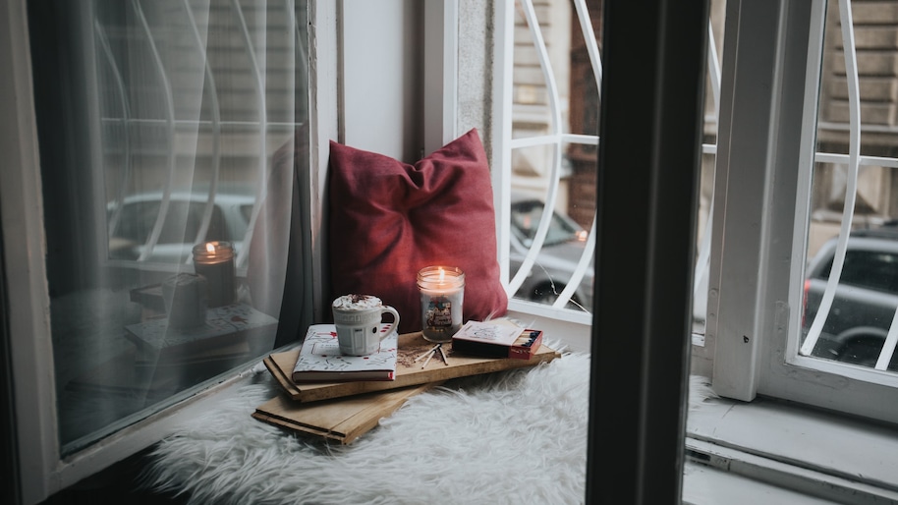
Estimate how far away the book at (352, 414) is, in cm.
115.8
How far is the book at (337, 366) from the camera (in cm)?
122.6
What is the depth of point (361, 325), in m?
1.264
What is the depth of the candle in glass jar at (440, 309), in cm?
141.6
